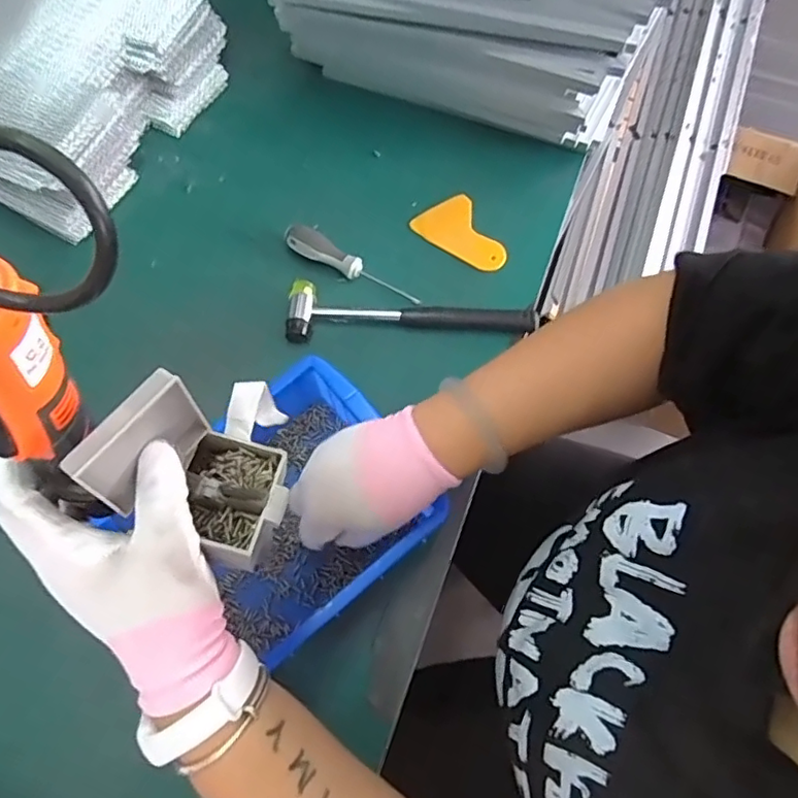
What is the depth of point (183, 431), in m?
0.267
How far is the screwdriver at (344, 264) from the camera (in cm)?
61.3
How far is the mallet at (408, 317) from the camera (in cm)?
59.1
